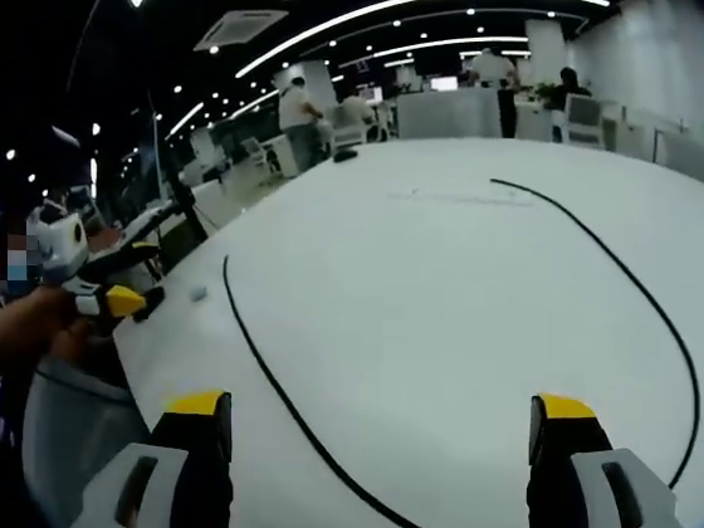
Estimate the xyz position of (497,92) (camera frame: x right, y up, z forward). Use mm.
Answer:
(587, 722, 815)

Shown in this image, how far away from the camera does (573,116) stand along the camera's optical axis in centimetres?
155.5

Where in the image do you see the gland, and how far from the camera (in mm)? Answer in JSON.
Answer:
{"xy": [200, 292], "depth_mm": 421}

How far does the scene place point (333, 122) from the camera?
3.16 meters

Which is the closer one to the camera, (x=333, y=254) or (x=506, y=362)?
(x=506, y=362)

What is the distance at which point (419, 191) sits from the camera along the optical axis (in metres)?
0.53

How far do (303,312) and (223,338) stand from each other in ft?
0.40

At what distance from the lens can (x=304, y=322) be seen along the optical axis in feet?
1.00

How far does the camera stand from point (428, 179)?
1.907 ft

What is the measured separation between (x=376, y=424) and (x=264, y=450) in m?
0.10

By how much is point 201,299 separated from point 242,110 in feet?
19.82

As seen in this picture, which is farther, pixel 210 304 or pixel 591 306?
pixel 210 304

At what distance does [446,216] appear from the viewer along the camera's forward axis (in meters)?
0.42

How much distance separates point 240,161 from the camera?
5278 mm

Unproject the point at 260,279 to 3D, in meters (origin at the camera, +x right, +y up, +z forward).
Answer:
(-0.147, -0.025, 0.411)

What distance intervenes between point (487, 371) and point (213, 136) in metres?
6.33

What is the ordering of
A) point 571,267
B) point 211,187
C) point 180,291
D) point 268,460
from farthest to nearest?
point 211,187 > point 180,291 > point 571,267 > point 268,460

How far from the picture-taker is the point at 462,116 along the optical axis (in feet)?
3.06
